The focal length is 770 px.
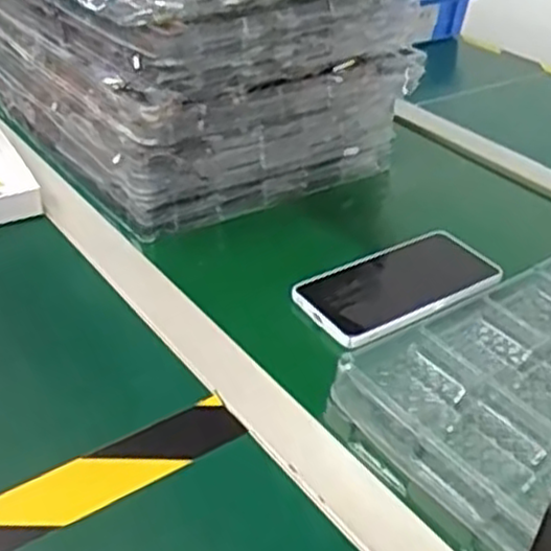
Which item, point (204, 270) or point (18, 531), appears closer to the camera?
point (18, 531)

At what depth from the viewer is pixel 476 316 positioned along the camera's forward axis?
22.13 inches

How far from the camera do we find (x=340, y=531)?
0.419m

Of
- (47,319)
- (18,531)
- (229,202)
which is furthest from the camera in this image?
(229,202)

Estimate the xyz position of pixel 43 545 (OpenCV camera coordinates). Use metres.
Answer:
(-0.119, 0.138, 0.404)

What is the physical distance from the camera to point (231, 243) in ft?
2.348

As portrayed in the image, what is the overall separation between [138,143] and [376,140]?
0.894ft

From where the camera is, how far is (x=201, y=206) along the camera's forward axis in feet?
2.257

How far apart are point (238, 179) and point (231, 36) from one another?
13.1 centimetres

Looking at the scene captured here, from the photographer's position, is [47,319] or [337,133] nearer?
[47,319]

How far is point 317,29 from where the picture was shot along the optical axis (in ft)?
2.266

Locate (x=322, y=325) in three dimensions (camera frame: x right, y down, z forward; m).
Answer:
(0.035, 0.037, 0.580)

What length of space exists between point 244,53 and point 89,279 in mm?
228

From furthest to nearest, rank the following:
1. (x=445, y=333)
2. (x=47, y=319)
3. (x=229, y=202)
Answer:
1. (x=229, y=202)
2. (x=47, y=319)
3. (x=445, y=333)

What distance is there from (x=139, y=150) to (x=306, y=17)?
0.192 meters

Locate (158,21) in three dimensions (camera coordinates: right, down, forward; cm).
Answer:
(-9.3, -20.2, 60.8)

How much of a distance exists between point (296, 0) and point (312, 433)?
1.230 ft

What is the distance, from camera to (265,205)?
2.393 ft

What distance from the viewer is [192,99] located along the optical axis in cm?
62.8

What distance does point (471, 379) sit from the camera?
50.7 cm

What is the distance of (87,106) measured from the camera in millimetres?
681

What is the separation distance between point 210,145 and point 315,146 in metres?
0.125

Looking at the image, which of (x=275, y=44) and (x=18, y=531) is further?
(x=275, y=44)
